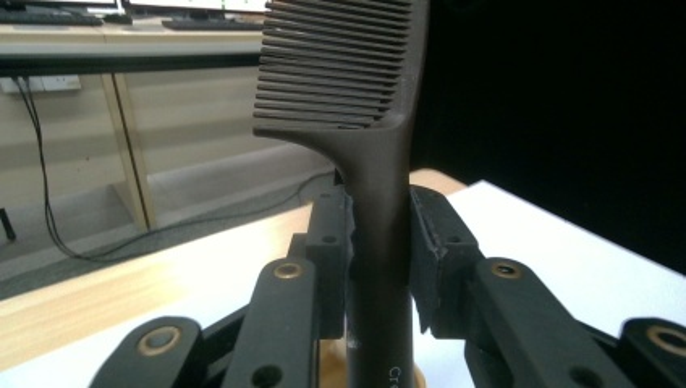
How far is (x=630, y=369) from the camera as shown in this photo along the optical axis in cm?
5.7

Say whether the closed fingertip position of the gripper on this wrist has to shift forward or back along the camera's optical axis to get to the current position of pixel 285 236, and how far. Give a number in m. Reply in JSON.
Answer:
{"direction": "forward", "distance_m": 0.297}

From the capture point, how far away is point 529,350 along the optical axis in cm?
5.1

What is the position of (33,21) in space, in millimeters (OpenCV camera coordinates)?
(-935, -521, 1054)

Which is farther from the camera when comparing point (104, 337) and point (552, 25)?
point (552, 25)

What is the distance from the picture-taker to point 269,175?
6.246ft

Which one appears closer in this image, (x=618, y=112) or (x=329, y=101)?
(x=329, y=101)

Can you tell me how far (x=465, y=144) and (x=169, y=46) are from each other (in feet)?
3.169

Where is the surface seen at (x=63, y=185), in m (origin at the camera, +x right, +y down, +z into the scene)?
(-0.908, -0.030, 1.131)

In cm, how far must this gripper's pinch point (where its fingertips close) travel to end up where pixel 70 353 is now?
26.3

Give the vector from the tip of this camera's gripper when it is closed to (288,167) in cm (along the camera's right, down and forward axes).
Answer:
(-31.9, -16.0, 187.9)

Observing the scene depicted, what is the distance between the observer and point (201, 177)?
1805 millimetres

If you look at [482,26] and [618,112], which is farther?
[482,26]

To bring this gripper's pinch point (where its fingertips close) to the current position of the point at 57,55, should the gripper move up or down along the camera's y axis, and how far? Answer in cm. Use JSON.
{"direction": "up", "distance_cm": 29.2}

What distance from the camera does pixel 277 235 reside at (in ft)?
1.350

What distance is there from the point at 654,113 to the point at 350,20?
100.4 cm

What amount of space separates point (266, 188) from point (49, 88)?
3.147ft

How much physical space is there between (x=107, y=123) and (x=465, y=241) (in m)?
1.356

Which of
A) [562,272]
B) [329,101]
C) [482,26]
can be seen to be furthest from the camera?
[482,26]

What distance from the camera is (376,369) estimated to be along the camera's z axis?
8.1cm

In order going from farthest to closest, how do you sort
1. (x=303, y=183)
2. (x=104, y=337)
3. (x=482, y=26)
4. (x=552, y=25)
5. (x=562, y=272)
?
(x=303, y=183), (x=482, y=26), (x=552, y=25), (x=562, y=272), (x=104, y=337)

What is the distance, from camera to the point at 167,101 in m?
1.241

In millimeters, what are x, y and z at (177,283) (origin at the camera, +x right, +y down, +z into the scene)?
(-159, 85, 334)

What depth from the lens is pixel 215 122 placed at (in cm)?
138.2

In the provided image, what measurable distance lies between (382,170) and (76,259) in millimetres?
1541

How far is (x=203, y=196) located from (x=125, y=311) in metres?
1.449

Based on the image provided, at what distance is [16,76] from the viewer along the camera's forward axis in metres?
0.696
